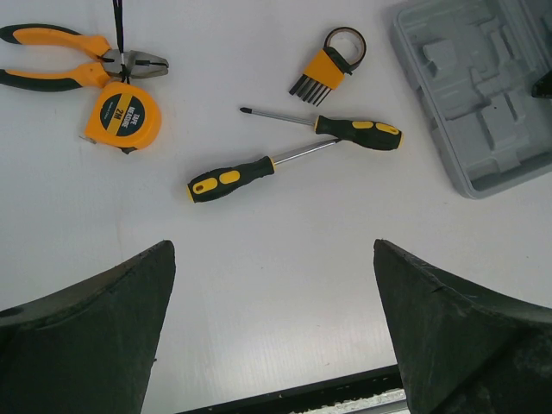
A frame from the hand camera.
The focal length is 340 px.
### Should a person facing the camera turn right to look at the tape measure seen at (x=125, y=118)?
Yes.

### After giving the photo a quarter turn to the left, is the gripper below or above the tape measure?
Above.

